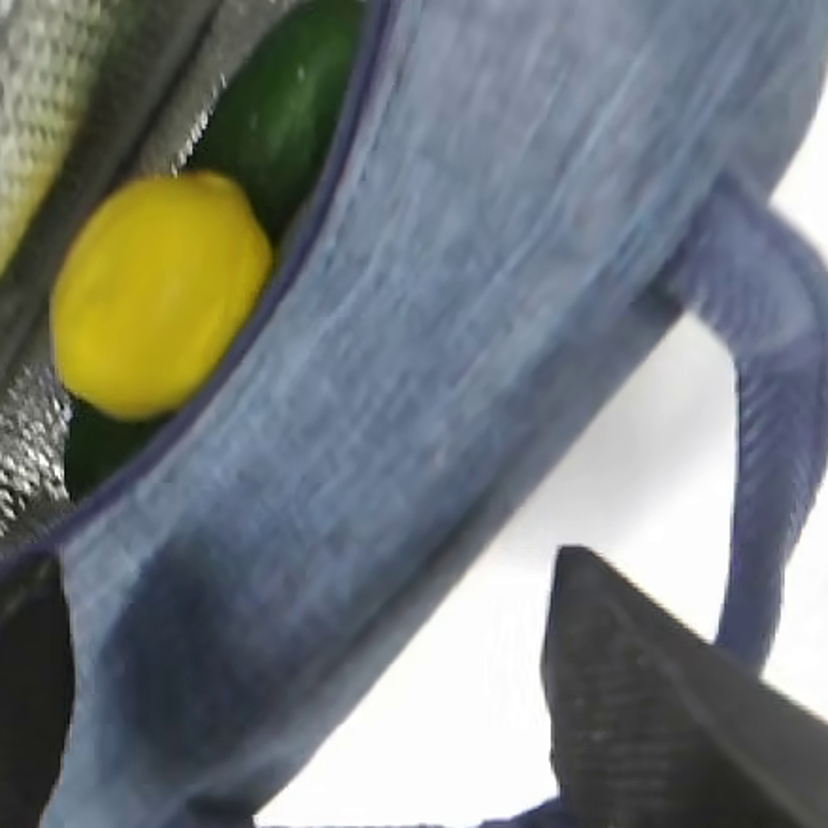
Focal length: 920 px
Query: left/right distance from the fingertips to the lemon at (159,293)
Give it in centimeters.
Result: Roughly 3.0cm to the left for the lemon at (159,293).
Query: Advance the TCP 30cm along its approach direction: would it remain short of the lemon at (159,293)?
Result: no
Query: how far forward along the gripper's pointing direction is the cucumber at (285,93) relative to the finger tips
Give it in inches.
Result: Roughly 5.7in ahead of the tips.
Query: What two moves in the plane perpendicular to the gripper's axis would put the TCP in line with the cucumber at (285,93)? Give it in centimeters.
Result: The sideways and vertical offset from the gripper's axis to the cucumber at (285,93) is 0.1cm to the left and 5.1cm up.
